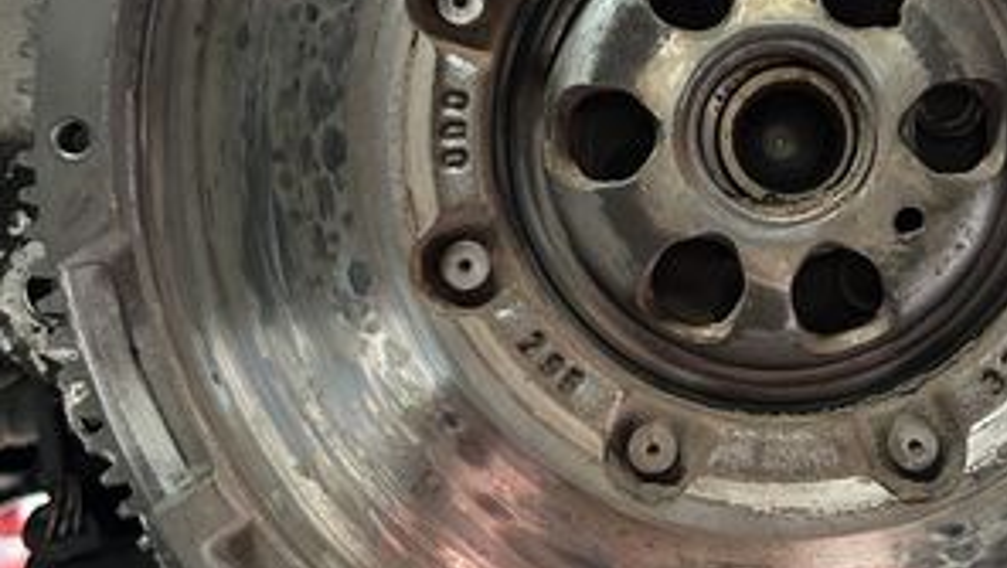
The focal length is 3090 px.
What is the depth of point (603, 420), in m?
0.654
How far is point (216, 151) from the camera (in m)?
0.621
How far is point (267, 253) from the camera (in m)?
0.632
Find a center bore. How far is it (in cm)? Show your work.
Location: (780, 130)
Endpoints: (712, 137), (855, 127)
Size in pixels = sqrt((855 - 712)^2 + (137 - 127)^2) = 143 px
Physical size ≈ 3.1 cm
Distance = focal length * physical size / size in pixels = 3090 * 3.1 / 143 = 67.0 cm
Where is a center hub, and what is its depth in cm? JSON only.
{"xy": [787, 134], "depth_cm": 66.1}
